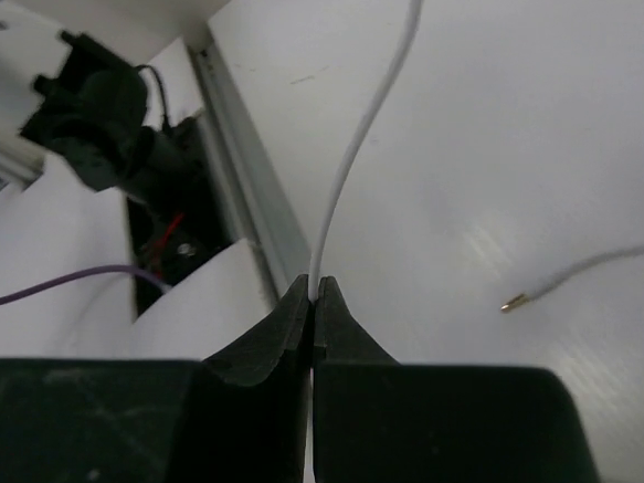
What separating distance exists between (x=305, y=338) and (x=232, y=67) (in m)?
0.467

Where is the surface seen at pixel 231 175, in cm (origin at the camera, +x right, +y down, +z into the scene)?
(-8.6, -6.3, 41.3)

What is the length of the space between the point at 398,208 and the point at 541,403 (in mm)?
266

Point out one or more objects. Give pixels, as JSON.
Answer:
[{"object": "cable", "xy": [351, 157]}]

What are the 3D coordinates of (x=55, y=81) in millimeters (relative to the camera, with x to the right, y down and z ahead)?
(-178, -107, 289)

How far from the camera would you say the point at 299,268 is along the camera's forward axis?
31.4cm

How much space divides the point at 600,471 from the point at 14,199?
745 mm

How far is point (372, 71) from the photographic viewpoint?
1.210 ft

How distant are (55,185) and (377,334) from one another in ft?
1.727

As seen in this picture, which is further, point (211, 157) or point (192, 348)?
point (211, 157)

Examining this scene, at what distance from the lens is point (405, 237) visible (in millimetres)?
280

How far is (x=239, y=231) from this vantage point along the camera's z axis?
360 mm

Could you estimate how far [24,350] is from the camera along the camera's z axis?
446 millimetres

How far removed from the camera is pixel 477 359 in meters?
0.225

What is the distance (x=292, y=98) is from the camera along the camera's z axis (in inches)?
16.13

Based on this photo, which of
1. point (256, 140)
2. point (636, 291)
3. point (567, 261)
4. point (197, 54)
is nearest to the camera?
point (636, 291)

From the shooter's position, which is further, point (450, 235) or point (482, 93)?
point (482, 93)

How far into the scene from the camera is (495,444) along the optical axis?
2.9 cm
